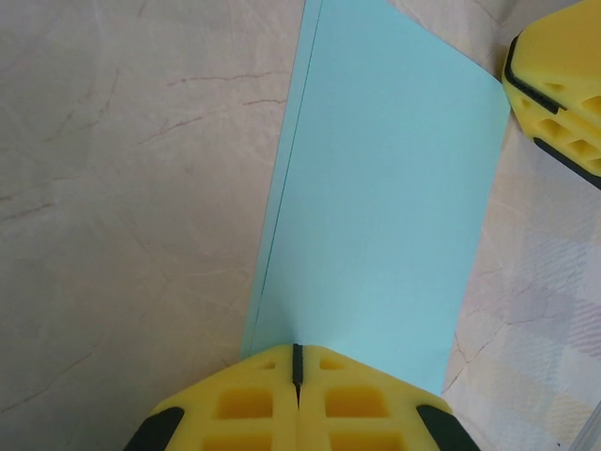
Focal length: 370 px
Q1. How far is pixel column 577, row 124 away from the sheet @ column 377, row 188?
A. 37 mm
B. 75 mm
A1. B

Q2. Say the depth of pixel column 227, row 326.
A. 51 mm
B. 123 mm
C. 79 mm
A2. C

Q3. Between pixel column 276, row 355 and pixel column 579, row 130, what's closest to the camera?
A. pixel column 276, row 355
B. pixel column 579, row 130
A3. A

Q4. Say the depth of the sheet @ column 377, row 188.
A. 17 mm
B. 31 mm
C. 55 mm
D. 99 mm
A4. D

